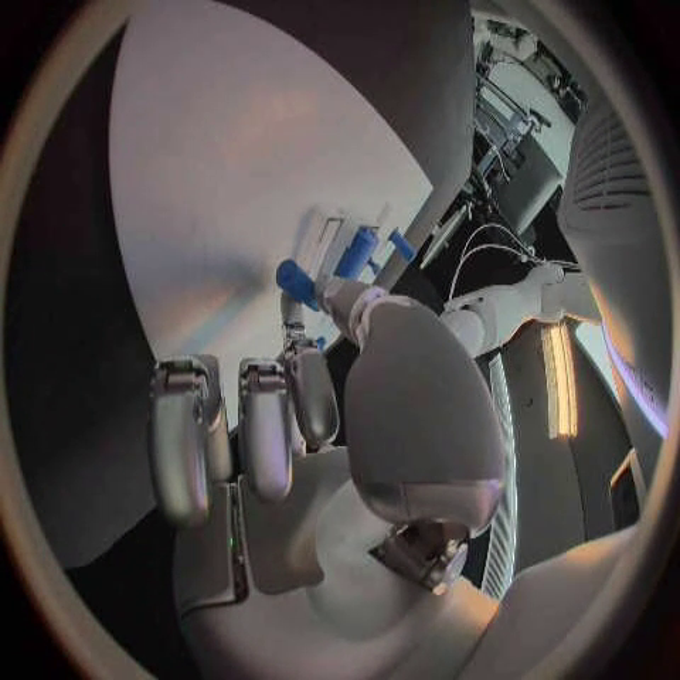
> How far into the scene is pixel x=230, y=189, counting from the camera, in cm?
6.6
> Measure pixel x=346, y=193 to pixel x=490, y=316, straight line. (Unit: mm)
372
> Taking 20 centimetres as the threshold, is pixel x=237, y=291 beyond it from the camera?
No.
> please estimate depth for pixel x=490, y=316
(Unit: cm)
31.7
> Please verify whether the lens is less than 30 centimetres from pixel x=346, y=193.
Yes.
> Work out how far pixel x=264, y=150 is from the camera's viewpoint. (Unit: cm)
6.5
